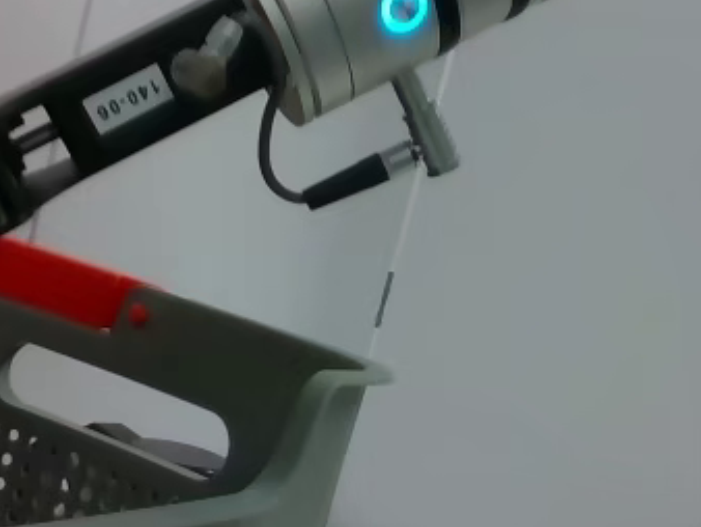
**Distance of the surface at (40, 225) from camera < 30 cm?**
No

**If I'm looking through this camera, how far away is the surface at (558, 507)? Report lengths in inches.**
35.3

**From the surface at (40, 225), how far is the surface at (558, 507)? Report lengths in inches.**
17.8

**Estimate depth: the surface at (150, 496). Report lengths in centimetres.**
47.3

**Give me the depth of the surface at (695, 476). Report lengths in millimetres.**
863

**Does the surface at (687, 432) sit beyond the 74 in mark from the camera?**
No

